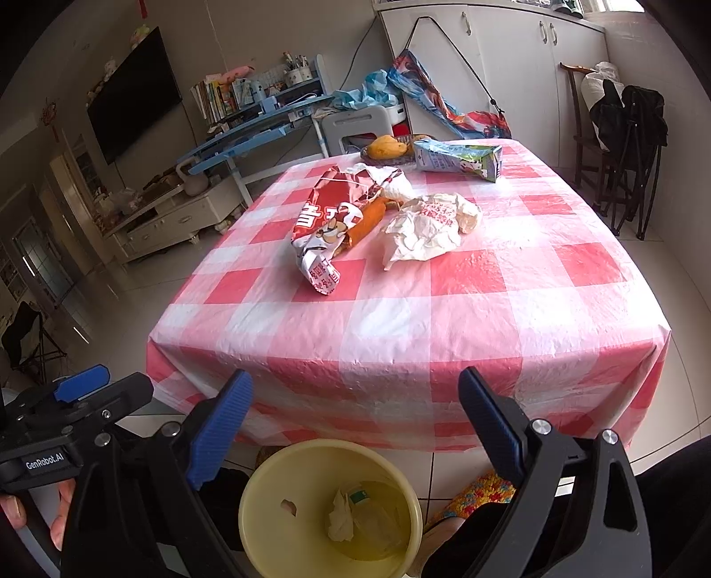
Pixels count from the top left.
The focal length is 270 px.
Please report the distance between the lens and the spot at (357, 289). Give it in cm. 21.5cm
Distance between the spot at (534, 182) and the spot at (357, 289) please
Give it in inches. 11.2in
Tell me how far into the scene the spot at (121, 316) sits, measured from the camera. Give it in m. 1.334m
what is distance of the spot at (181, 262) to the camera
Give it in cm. 151.2cm
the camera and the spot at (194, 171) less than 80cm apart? No
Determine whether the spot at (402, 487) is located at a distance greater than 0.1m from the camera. Yes
